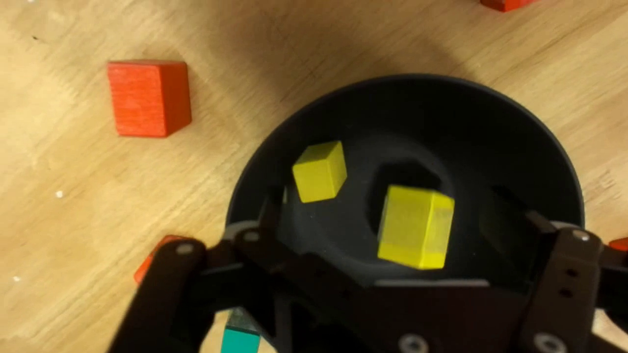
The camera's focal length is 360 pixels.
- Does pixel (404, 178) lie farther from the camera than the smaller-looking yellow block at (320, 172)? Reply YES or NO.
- YES
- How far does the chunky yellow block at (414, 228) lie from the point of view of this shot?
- The depth is 19.5cm.
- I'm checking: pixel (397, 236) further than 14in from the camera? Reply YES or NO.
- NO
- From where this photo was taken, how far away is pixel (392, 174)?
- About 22.4cm from the camera.
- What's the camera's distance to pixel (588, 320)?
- That's 7.3cm.
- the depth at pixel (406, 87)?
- Roughly 16.0cm.
